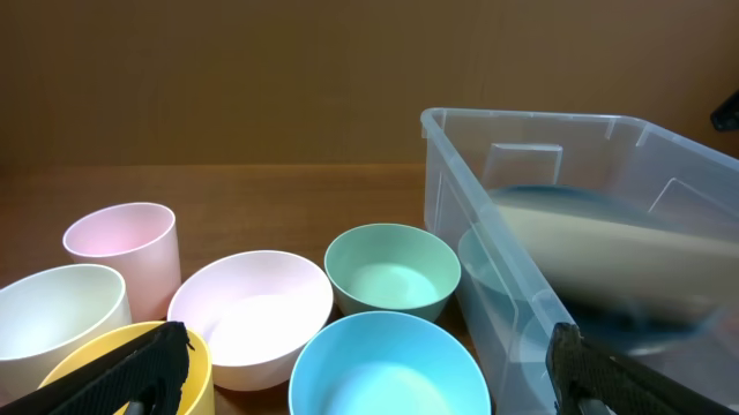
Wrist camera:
In image terms, the vertical direction the blue bowl seen at (383,364) must move to reach the green bowl seen at (394,271) is up.
The gripper backs away from the blue bowl seen at (383,364) by moving to the left.
Direction to move the gripper sideways, toward the green bowl seen at (394,271): right.
